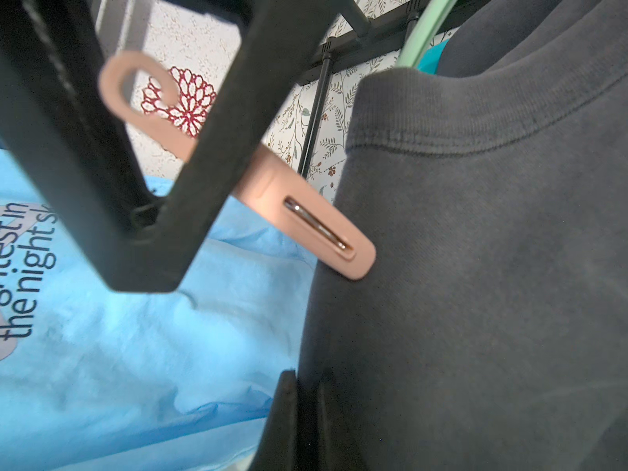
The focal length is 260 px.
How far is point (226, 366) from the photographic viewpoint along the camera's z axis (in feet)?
0.822

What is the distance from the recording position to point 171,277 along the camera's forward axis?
6.0 centimetres

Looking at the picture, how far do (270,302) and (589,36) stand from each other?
29.7cm

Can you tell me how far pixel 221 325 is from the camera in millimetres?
265

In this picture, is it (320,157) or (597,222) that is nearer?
(597,222)

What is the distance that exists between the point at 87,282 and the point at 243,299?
0.454ft

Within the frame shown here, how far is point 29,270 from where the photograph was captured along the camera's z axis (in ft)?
0.678

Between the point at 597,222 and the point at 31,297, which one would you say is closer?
the point at 597,222

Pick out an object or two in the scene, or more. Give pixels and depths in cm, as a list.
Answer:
- pink clothespin (322,228): 7.1 cm

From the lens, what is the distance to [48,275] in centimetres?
21.3

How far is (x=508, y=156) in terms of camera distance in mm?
86

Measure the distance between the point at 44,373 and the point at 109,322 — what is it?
0.049m

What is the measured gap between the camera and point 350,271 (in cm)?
7.9

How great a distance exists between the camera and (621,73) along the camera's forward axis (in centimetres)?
8.2

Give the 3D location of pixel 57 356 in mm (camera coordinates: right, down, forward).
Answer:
(-187, 83, 191)

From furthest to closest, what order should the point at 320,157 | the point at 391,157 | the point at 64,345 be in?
1. the point at 320,157
2. the point at 64,345
3. the point at 391,157

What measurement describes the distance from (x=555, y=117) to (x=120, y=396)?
0.294 m

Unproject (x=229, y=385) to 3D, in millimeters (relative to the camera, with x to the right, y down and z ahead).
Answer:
(-78, 130, 244)
